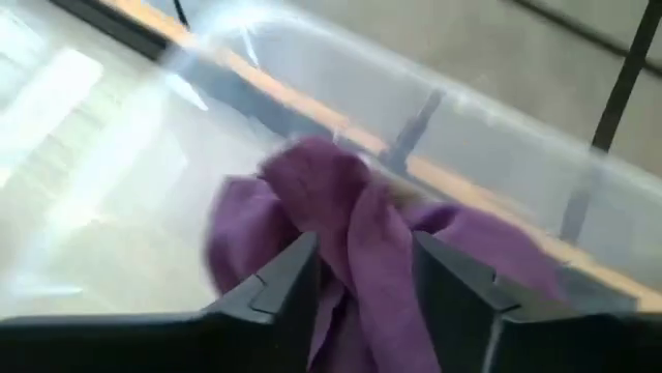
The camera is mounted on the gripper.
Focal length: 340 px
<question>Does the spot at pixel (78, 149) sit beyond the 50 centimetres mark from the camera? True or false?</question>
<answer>False</answer>
